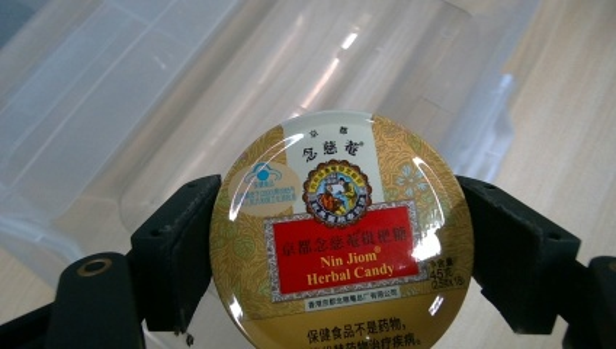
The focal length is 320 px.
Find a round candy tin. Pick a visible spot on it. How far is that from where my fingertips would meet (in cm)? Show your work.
Where the fingertips would meet: at (335, 195), depth ≈ 11.4 cm
Round candy tin: at (340, 239), depth ≈ 7.8 cm
Ahead = object depth - fingertip depth = 7.8 - 11.4 = -3.6 cm
Right of the fingertips ≈ -0.2 cm
Down from the fingertips ≈ 0.9 cm
Total distance = √(ahead² + right² + down²) = √((-3.6)² + (-0.2)² + 0.9²) = 3.7 cm
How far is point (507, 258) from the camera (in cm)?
7.5
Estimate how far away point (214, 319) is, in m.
0.219
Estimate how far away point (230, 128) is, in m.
0.253
